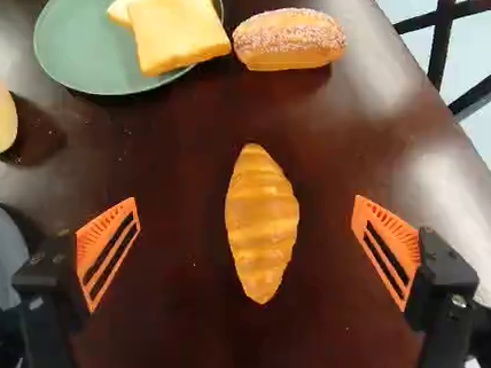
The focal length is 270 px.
Prompt: What's the distance from my viewpoint to the green plate in cm? Answer in JSON.
Response: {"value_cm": 36.4}

Prompt: I need to know which of the sugared bun and the dark wooden table is farther from the camera. Answer in JSON.
Response: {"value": "sugared bun"}

Prompt: the sugared bun broader than 12 centimeters
Answer in JSON.
Response: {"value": false}

Prompt: Give the true size of the sugared bun along its longest axis. In cm, please. Answer in JSON.
Response: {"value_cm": 12.9}

